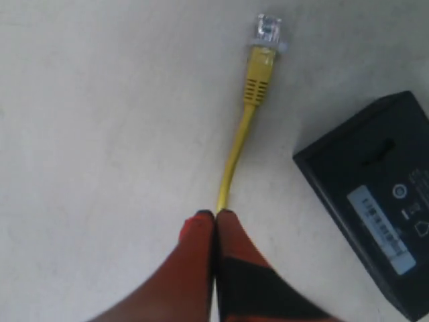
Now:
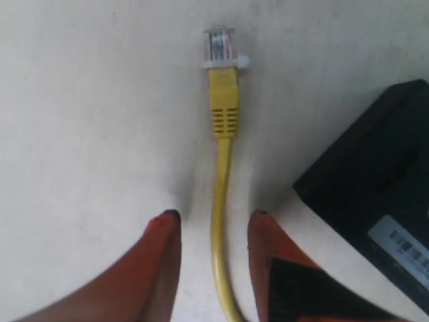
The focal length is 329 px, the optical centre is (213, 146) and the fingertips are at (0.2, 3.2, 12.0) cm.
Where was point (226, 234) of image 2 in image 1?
[232, 186]
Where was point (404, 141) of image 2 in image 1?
[387, 133]
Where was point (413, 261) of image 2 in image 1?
[374, 224]
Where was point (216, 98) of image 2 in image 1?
[254, 70]
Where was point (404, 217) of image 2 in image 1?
[375, 190]
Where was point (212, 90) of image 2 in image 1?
[252, 63]
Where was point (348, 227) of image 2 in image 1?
[333, 189]
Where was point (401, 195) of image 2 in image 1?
[376, 173]
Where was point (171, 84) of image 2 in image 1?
[218, 52]
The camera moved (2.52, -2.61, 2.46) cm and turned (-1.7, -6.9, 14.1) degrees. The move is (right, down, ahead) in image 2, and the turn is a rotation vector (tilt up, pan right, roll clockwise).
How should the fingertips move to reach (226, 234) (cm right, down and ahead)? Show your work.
In image 1: (232, 186)
Lens distortion: small
With the camera's turn undone = (232, 186) rotated by (1.7, 6.9, -14.1) degrees = (280, 166)
Disparity in y = 166 − 234 = -68 px
Pixels from centre = 166 − 146 = 20 px
Depth = (focal length × move down − pixels from centre × move ahead) ÷ disparity = (329 × (-2.61) − 20 × 2.46) ÷ (-68) = (-858.69 − 49.2) ÷ (-68) = -907.89 ÷ (-68) = 13.4 cm
Right of the camera = (x − centre x) × depth ÷ focal length = (226 − 213) × 13.4 ÷ 329 = 0.5 cm
Down from the camera = (y − centre y) × depth ÷ focal length = (234 − 146) × 13.4 ÷ 329 = 3.6 cm
From the fingertips = (right, down, depth) − fingertips = (0.5, 3.6, 13.4) − (0.2, 3.2, 12.0) = (0.3, 0.4, 1.4) cm
Would the fingertips close on that exact spot? maybe
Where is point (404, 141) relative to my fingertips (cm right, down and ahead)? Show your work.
In image 1: (387, 133)
Lens distortion: small
With the camera's turn undone = (387, 133) rotated by (1.7, 6.9, -14.1) degrees = (431, 72)
Disparity in y = 72 − 141 = -69 px
Pixels from centre = 72 − 146 = -74 px
Depth = (focal length × move down − pixels from centre × move ahead) ÷ disparity = (329 × (-2.61) − (-74) × 2.46) ÷ (-69) = (-858.69 − (-182.04)) ÷ (-69) = -676.65 ÷ (-69) = 9.8 cm
Right of the camera = (x − centre x) × depth ÷ focal length = (404 − 213) × 9.8 ÷ 329 = 5.7 cm
Down from the camera = (y − centre y) × depth ÷ focal length = (141 − 146) × 9.8 ÷ 329 = -0.1 cm
From the fingertips = (right, down, depth) − fingertips = (5.7, -0.1, 9.8) − (0.2, 3.2, 12.0) = (5.5, -3.3, -2.2) cm
Would the fingertips close on that exact spot? no
